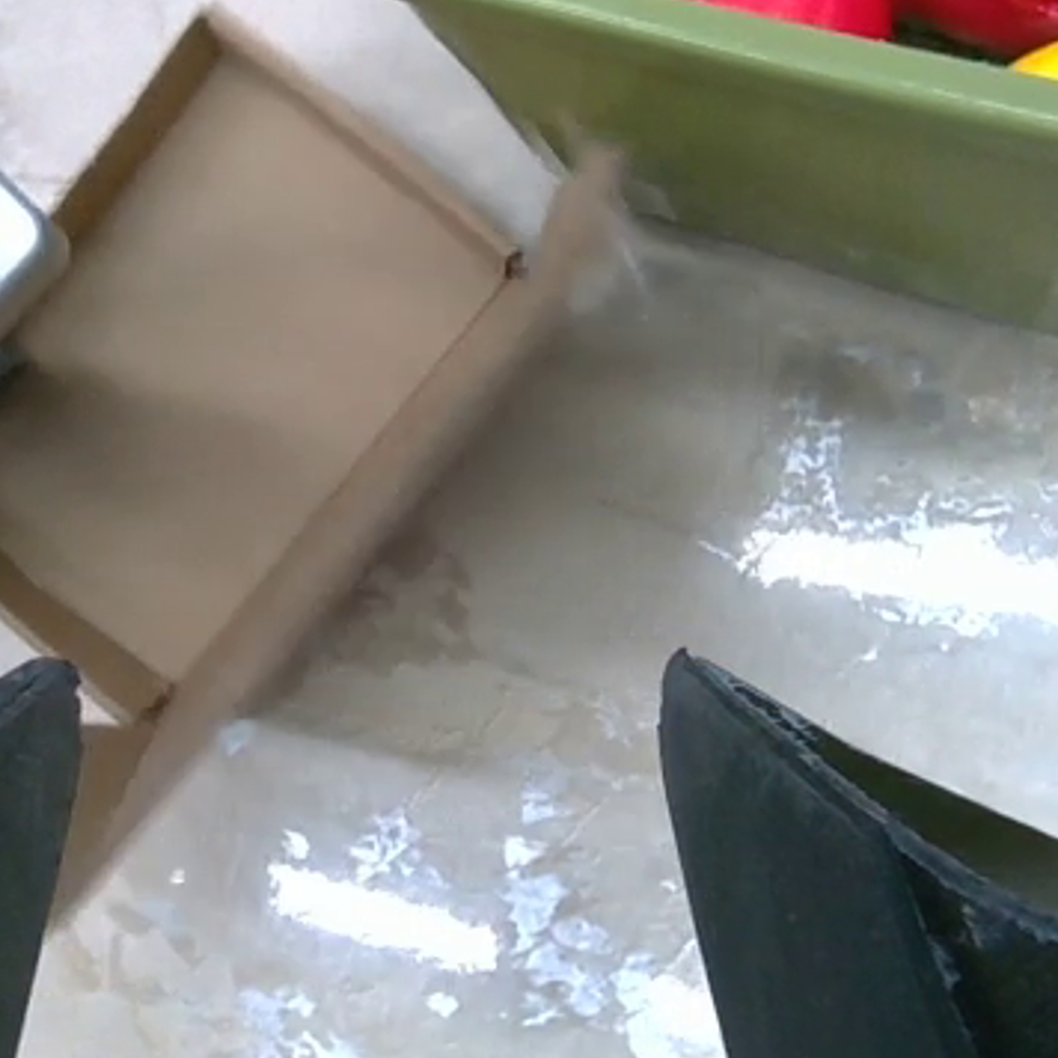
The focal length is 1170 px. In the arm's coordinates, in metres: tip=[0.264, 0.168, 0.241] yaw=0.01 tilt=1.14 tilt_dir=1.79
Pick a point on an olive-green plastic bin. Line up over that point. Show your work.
Olive-green plastic bin: at (976, 188)
Going straight down, the gripper lands at: (678, 744)
Offset right in the picture ~ 0.085 m
Offset up in the picture ~ 0.102 m
Picture right, in the arm's axes = (cos(yaw), sin(yaw)) = (cos(0.01), sin(0.01)) = (1.000, 0.010)
Picture up, in the arm's axes = (-sin(yaw), cos(yaw)) = (-0.010, 1.000)
Move = offset right * picture right + offset up * picture up = 0.085 * (1.000, 0.010) + 0.102 * (-0.010, 1.000) = (0.084, 0.103) m
New position = tip + move = (0.264, 0.168) + (0.084, 0.103) = (0.348, 0.271) m
Distance to move = sqrt(0.084**2 + 0.103**2) = 0.133 m
Already lined up (within 0.02 m)? 0.133 >= 0.02, so no
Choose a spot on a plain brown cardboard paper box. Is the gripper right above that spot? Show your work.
Plain brown cardboard paper box: at (280, 325)
Going straight down, the gripper lands at: (678, 744)
Offset right in the picture ~ -0.131 m
Offset up in the picture ~ 0.151 m
Picture right, in the arm's axes = (cos(yaw), sin(yaw)) = (cos(0.01), sin(0.01)) = (1.000, 0.010)
Picture up, in the arm's axes = (-sin(yaw), cos(yaw)) = (-0.010, 1.000)
Move = offset right * picture right + offset up * picture up = -0.131 * (1.000, 0.010) + 0.151 * (-0.010, 1.000) = (-0.133, 0.150) m
New position = tip + move = (0.264, 0.168) + (-0.133, 0.150) = (0.131, 0.318) m
Distance to move = sqrt((-0.133)**2 + 0.150**2) = 0.200 m
Lined up (within 0.02 m)? 0.200 >= 0.02, so no
